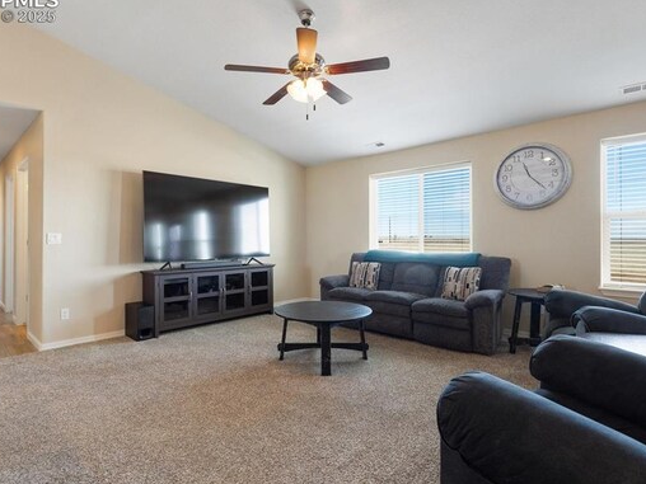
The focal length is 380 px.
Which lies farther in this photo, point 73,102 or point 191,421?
point 73,102

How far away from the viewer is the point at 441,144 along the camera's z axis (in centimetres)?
499

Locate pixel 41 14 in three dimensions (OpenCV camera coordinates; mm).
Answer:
(-2633, -2125, 3429)

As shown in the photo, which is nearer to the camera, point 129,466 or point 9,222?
point 129,466

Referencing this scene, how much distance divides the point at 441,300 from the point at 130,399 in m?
3.07

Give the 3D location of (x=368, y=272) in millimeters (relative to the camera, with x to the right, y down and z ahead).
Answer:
(604, 415, 5104)

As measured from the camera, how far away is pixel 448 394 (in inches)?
41.7

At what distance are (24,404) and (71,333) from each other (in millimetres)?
1581

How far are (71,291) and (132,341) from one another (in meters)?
0.84

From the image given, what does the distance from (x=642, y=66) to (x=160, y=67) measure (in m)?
4.46

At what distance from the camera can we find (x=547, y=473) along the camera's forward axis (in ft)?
2.76

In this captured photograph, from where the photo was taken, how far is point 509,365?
11.2 ft

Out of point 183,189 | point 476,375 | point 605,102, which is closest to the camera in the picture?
point 476,375

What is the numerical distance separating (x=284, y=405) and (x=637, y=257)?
368 centimetres

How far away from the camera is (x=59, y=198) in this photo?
12.6ft

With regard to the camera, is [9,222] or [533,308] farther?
[9,222]

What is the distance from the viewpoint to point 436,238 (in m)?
5.16

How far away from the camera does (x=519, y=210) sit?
4.37 meters

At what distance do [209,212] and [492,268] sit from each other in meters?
3.50

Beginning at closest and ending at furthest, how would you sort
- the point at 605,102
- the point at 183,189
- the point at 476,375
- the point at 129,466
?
1. the point at 476,375
2. the point at 129,466
3. the point at 605,102
4. the point at 183,189

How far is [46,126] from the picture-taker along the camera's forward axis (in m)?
3.75

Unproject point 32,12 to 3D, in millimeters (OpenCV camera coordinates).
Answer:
(-2713, -2147, 3422)

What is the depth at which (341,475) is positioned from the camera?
180cm
